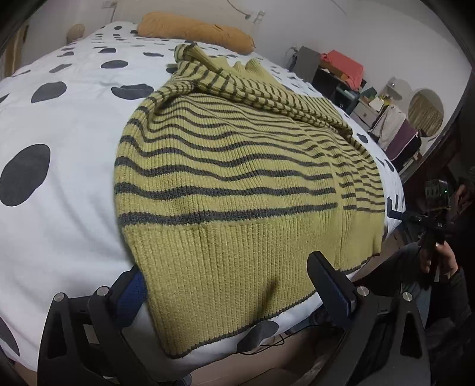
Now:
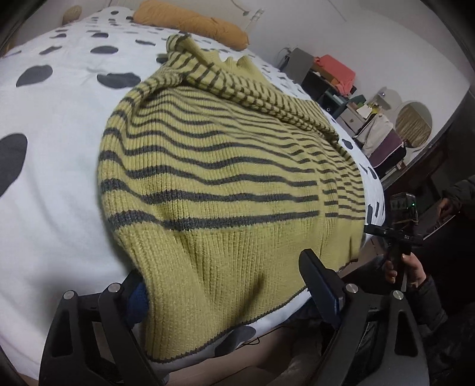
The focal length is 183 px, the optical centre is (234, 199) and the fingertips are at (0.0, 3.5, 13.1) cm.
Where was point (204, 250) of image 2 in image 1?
[223, 242]
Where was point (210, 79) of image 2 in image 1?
[220, 84]
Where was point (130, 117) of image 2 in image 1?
[146, 124]
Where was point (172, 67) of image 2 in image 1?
[182, 76]
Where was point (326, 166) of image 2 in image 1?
[341, 160]
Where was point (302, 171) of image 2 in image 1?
[317, 165]
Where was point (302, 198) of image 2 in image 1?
[319, 191]
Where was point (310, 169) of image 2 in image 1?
[325, 163]
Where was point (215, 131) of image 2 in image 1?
[230, 132]
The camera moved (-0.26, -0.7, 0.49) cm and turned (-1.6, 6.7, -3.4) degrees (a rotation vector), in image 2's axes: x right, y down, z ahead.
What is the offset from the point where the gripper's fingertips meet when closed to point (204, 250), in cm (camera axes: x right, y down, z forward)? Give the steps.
Same point in image 1: (223, 242)
Lens distortion: too large to triangulate
Depth ≈ 9.3 cm
Right of the camera = (x − centre x) × depth ÷ focal length = (204 − 234) × 9.3 ÷ 183 = -1.5 cm
Down from the camera = (y − centre y) × depth ÷ focal length = (250 − 199) × 9.3 ÷ 183 = 2.6 cm
From the fingertips = (right, down, depth) − fingertips = (-1.5, 2.6, 9.3) − (0.0, 3.5, 13.1) = (-1.5, -0.9, -3.8) cm
Between the fingers? maybe
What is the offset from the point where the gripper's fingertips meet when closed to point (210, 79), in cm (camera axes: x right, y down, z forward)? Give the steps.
Same point in image 1: (220, 84)
Lens distortion: too large to triangulate
Depth ≈ 21.7 cm
Right of the camera ≈ -3.4 cm
Down from the camera ≈ -17.0 cm
From the fingertips = (right, down, depth) − fingertips = (-3.4, -17.0, 21.7) − (0.0, 3.5, 13.1) = (-3.4, -20.5, 8.6) cm
Between the fingers? no
